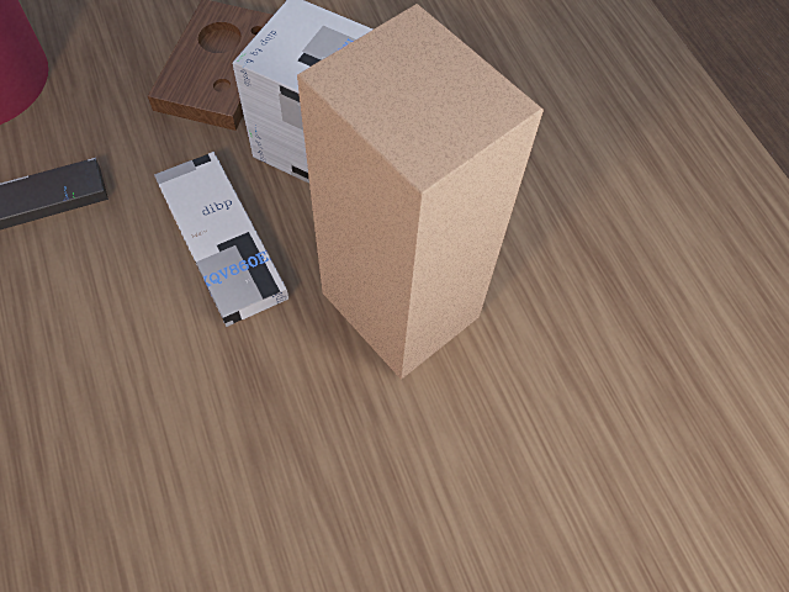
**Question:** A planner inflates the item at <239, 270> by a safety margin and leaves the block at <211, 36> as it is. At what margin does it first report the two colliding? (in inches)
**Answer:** 1.6

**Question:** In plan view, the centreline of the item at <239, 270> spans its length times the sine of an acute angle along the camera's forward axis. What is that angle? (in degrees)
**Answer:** 62

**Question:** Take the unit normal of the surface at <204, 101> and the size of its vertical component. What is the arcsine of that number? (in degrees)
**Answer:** 89

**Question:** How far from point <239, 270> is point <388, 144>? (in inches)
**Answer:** 10.8

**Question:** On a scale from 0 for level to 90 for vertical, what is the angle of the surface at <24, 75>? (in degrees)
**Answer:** 89

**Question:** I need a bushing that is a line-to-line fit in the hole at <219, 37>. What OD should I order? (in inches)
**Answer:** 1.7

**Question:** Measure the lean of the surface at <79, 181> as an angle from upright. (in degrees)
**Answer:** 90

